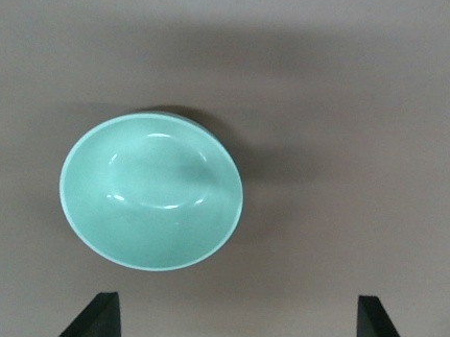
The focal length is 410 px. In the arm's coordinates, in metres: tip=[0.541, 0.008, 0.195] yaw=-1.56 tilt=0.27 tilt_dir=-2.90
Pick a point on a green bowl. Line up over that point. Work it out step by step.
Green bowl: pixel (151, 189)
Spot straight below the gripper: (238, 141)
Error right in the picture ~ -0.076 m
Error up in the picture ~ -0.039 m
Picture right, in the arm's axes = (cos(yaw), sin(yaw)) = (cos(-1.56), sin(-1.56)) = (0.011, -1.000)
Picture up, in the arm's axes = (-sin(yaw), cos(yaw)) = (1.000, 0.011)
Move = error right * picture right + error up * picture up = -0.076 * (0.011, -1.000) + (-0.039) * (1.000, 0.011) = (-0.040, 0.076) m
Target = tip + move = (0.541, 0.008) + (-0.040, 0.076) = (0.501, 0.084) m
Distance to move = sqrt((-0.040)**2 + 0.076**2) = 0.086 m
Lined up before moving (within 0.02 m)? 0.086 >= 0.02, so no
